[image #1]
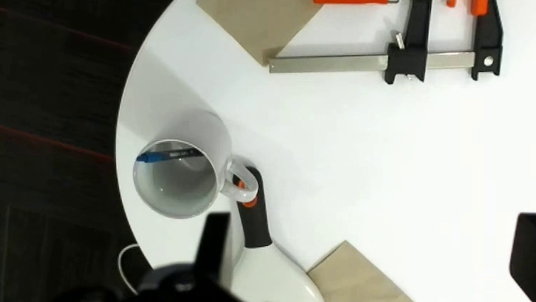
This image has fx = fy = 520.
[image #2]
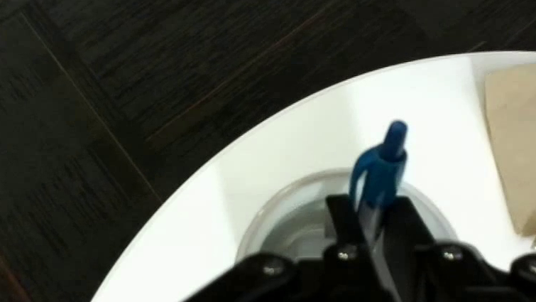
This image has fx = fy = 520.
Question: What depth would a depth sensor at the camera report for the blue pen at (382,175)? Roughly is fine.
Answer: 16 cm

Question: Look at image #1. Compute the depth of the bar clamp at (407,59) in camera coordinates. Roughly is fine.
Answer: 57 cm

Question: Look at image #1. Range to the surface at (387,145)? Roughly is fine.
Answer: 63 cm

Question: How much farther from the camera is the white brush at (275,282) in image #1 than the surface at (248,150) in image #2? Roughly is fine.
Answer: 35 cm

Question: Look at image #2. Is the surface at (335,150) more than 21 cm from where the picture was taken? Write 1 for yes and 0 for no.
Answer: 1

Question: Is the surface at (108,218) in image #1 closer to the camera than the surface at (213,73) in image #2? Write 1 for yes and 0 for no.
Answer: 0

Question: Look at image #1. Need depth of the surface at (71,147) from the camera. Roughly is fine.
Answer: 141 cm

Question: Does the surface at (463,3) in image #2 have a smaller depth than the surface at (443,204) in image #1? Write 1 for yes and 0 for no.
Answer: 0

